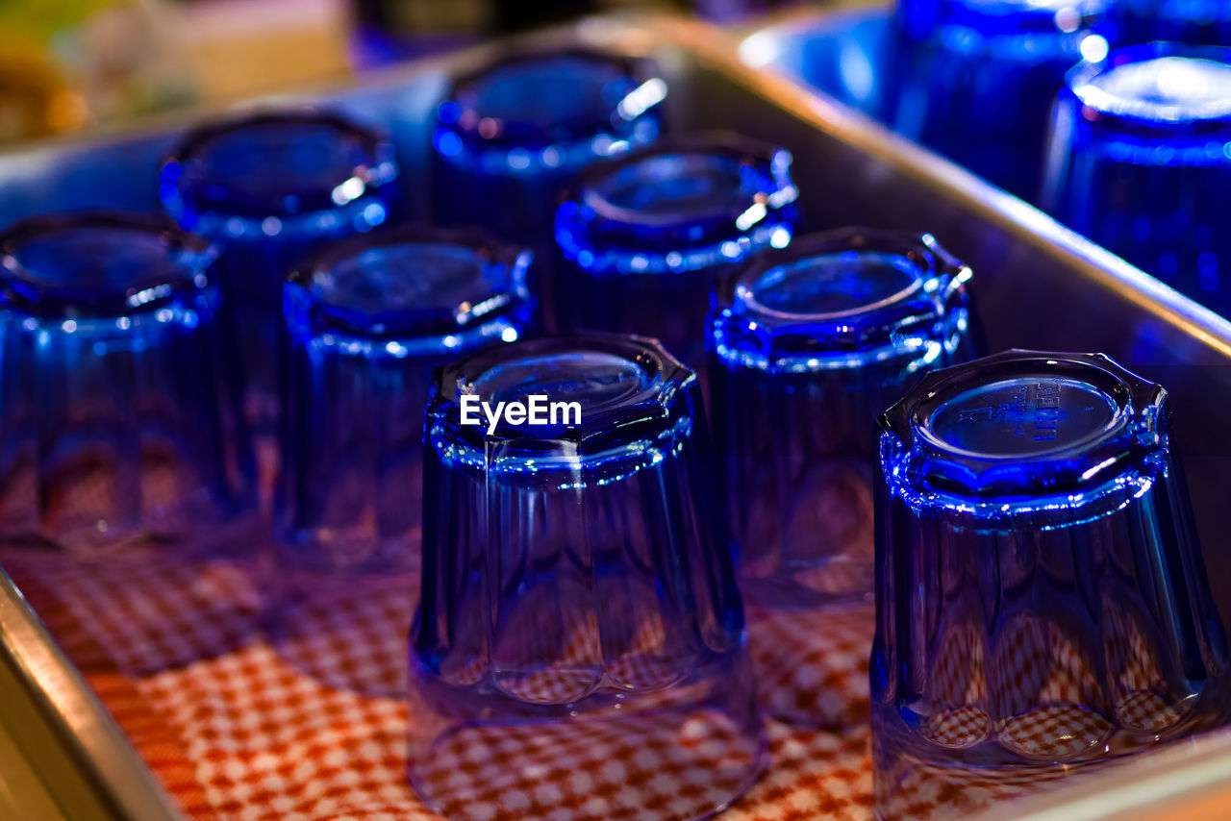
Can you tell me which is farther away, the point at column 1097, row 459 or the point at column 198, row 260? The point at column 198, row 260.
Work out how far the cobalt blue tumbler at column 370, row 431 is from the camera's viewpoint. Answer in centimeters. 50.6 centimeters.
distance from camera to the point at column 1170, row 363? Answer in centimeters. 46.6 centimeters.
